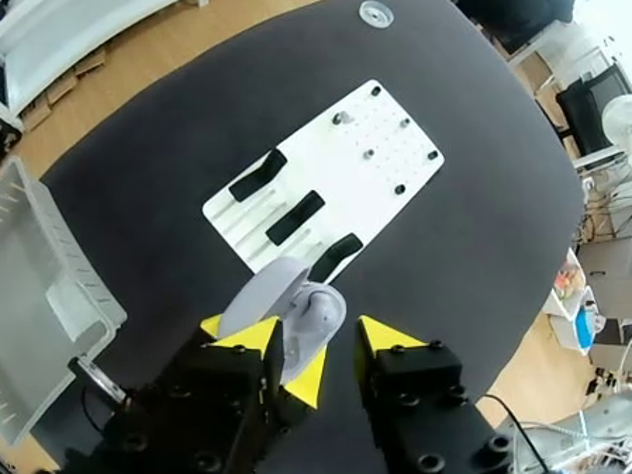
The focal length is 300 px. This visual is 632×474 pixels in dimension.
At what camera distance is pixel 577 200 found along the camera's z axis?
1.627 ft

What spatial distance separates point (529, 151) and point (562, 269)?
45.77 inches

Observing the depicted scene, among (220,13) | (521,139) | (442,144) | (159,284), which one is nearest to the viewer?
(159,284)

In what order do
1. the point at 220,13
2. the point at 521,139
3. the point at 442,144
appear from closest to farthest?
the point at 442,144 → the point at 521,139 → the point at 220,13

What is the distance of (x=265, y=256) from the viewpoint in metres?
0.326

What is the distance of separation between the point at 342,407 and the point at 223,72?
18.23 inches

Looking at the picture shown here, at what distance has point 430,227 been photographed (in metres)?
0.384

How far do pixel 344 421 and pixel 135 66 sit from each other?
4.847 ft

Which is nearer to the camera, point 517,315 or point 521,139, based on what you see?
point 517,315

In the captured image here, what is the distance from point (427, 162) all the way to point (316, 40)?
0.817 feet

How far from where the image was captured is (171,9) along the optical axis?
3.464 feet

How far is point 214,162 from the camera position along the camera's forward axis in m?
0.330

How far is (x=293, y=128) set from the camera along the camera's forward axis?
1.167 ft

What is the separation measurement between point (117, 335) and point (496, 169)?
0.606 meters

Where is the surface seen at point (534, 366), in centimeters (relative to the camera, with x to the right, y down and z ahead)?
(116.2, 73.6, 118.1)

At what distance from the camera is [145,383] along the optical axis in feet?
0.928

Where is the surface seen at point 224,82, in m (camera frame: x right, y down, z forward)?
(-0.123, -0.201, 0.341)

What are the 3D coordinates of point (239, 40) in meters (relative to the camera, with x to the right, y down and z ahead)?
(-0.114, -0.281, 0.351)

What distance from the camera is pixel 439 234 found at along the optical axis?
387 millimetres

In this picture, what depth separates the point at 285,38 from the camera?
0.366 meters

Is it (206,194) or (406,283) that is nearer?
(206,194)

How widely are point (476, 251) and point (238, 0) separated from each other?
5.174 ft
